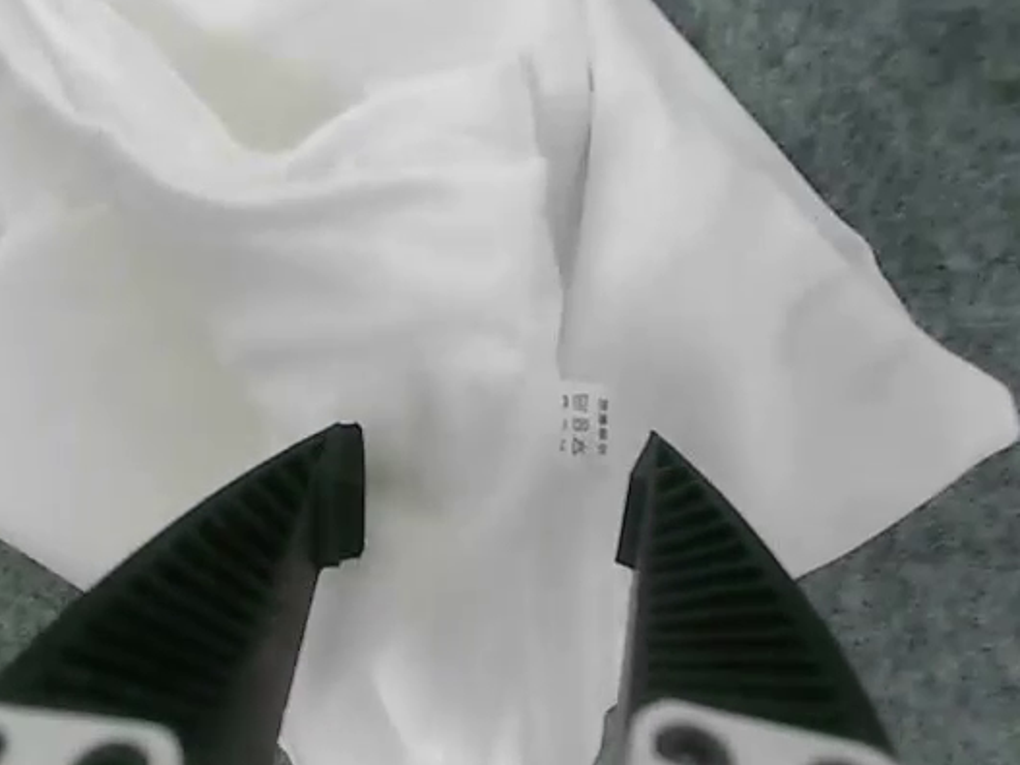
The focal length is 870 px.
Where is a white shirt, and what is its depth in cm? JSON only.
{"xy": [268, 233], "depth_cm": 12.8}
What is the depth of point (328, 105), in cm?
12.7
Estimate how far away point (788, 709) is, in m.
0.077
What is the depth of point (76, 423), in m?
0.147
